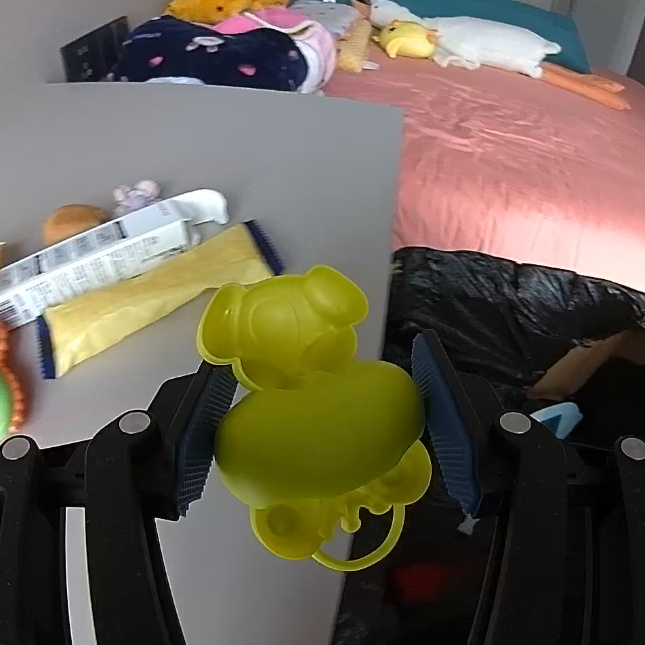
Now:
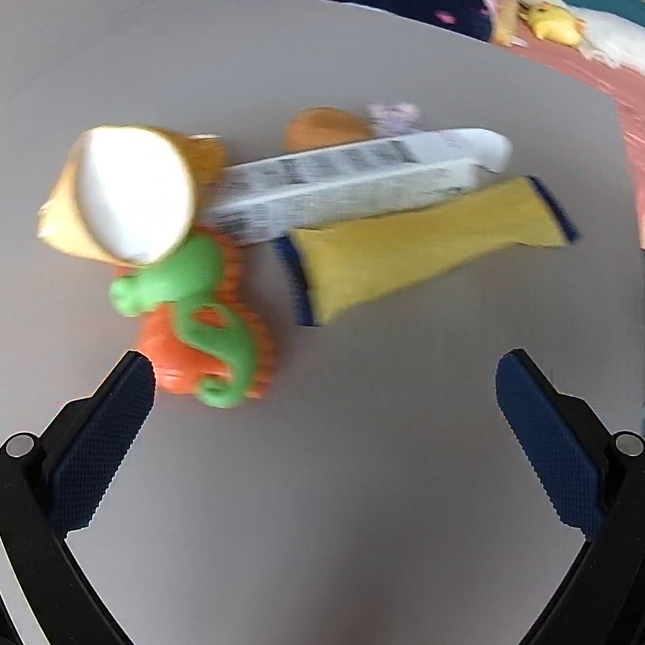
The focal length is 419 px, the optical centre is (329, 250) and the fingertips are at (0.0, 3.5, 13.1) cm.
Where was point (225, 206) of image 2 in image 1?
out of view
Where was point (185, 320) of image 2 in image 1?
out of view
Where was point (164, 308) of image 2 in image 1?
out of view
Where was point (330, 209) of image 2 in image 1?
[69, 288]
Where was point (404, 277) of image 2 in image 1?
[116, 333]
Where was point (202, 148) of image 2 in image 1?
out of view
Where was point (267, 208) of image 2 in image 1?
[24, 296]
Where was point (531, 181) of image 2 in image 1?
[246, 226]
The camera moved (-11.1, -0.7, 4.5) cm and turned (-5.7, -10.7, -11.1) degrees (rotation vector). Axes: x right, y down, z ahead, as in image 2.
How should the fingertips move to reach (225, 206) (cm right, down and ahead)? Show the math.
Match in image 1: out of view, so can't triangulate
Depth ≈ 17.0 cm
Right of the camera = (x - centre x) × depth / focal length = (225 - 329) × 17.0 / 419 = -4.2 cm
Down from the camera = (y - centre y) × depth / focal length = (206 - 250) × 17.0 / 419 = -1.8 cm
From the fingertips = (right, down, depth) - fingertips = (-4.2, -1.8, 17.0) - (0.0, 3.5, 13.1) = (-4.2, -5.3, 3.9) cm
If I closed now, would that point be between the fingertips? no
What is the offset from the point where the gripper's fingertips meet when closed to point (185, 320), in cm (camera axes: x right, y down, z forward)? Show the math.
Match in image 1: out of view, so can't triangulate
Depth ≈ 13.7 cm
Right of the camera ≈ -4.9 cm
Down from the camera ≈ 2.4 cm
From the fingertips = (right, down, depth) - fingertips = (-4.9, 2.4, 13.7) - (0.0, 3.5, 13.1) = (-4.9, -1.1, 0.6) cm
If I closed now, would that point be between the fingertips? maybe
